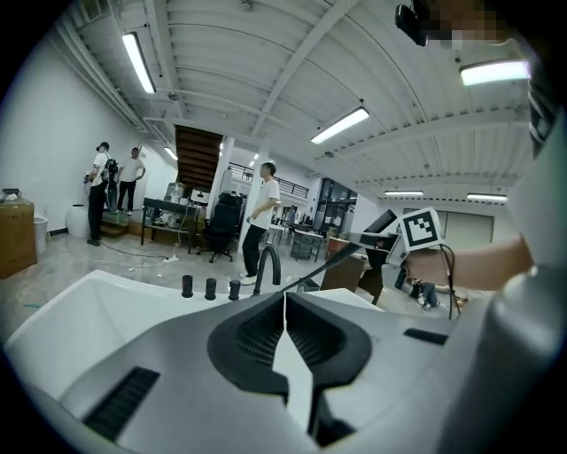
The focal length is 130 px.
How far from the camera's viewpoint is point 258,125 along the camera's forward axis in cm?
237.6

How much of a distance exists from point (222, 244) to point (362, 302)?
9.129 feet

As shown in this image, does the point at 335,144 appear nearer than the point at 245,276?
No

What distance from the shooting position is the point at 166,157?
4.11 metres

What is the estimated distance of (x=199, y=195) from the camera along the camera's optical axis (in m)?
3.39

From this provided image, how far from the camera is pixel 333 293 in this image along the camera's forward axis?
836 millimetres

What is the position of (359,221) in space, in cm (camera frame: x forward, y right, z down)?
(501.3, 307.4, -22.0)

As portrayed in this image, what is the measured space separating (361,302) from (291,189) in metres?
5.37

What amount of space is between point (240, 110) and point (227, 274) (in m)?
3.14

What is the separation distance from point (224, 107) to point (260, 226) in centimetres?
260.8

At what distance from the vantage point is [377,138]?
196.7 cm

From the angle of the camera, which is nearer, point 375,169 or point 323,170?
point 375,169

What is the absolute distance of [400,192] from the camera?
3.21m

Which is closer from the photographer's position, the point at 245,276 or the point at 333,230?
the point at 245,276

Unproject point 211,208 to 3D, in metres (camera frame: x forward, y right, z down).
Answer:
(2.996, -1.744, -0.432)

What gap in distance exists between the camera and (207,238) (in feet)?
7.73

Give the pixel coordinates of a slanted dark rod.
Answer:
[330,263]

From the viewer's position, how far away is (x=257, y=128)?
2470 millimetres
